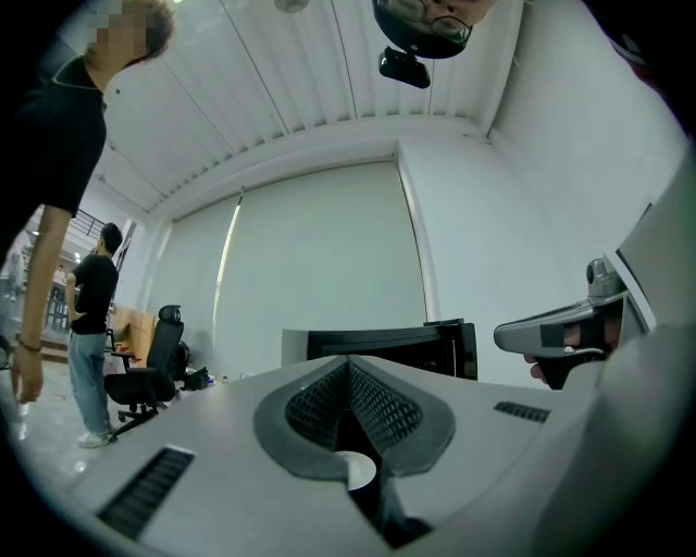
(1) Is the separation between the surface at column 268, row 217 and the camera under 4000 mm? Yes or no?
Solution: Yes.
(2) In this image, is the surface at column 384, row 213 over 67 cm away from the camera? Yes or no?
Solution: Yes.
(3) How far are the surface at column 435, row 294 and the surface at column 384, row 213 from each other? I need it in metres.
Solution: 0.780
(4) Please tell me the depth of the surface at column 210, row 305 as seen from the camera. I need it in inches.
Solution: 55.0
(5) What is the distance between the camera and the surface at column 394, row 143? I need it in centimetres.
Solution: 125.4
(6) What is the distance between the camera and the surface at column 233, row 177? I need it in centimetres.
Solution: 163.5
